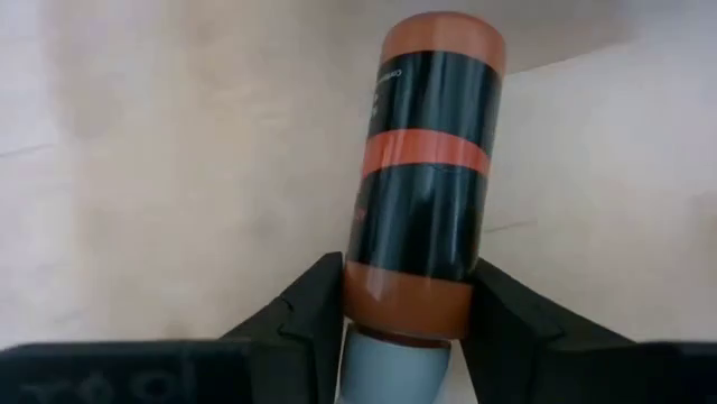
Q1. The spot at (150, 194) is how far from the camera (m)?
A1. 0.121 meters

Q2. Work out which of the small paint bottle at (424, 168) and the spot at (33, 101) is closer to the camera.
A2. The small paint bottle at (424, 168)

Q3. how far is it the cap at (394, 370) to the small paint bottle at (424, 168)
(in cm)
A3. 4.4 centimeters

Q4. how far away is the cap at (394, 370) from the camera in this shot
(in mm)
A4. 76 millimeters

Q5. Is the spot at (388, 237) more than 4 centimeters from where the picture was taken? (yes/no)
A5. Yes

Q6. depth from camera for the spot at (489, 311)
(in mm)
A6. 77 millimeters

